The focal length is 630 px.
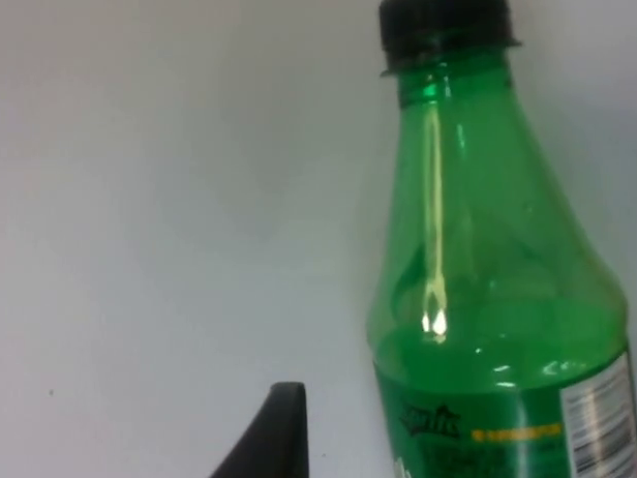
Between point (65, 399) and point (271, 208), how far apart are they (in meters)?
0.084

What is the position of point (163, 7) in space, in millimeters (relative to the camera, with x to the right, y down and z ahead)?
(-41, -61, 171)

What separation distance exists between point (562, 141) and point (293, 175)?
0.249ft

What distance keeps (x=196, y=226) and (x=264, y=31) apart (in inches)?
2.22

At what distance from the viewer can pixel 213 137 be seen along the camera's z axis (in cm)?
17.7

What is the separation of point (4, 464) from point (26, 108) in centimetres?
10.6

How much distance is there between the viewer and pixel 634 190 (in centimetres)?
18.1

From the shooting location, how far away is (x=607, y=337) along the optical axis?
0.461 ft

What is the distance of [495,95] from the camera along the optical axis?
14.8 cm

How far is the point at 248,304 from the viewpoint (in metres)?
0.185

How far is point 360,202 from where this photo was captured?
0.593 feet

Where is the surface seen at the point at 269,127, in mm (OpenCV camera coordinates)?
(-14, -31, 177)

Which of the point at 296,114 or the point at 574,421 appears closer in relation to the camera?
the point at 574,421

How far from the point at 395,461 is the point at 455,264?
0.175 feet

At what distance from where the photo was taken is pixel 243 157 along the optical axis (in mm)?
178

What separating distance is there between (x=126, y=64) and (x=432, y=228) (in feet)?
0.306

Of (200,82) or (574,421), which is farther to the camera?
(200,82)

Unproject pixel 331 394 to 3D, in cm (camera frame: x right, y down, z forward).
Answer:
(0.4, 4.7, 19.0)

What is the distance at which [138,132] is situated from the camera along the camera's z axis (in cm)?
17.7

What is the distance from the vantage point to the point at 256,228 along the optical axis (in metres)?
0.181

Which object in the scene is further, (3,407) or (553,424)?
(3,407)
